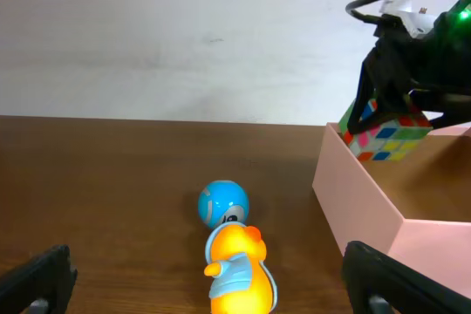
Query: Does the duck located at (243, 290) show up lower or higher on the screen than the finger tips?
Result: In the photo, the duck located at (243, 290) appears lower than the finger tips.
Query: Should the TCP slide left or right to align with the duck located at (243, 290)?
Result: Right.
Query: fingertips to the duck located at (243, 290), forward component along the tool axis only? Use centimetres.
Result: Estimated 8.3 cm.
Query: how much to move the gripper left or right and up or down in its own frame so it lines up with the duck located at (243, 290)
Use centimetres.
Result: Aligning the claw with the duck located at (243, 290) in the gripper's frame takes 2.7 cm to the right and 12.0 cm down.
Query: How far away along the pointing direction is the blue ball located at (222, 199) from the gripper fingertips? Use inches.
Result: Approximately 7.5 in.
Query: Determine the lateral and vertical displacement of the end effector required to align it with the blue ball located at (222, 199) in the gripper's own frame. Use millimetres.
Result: It's 13 mm to the right and 108 mm down in the gripper's frame.
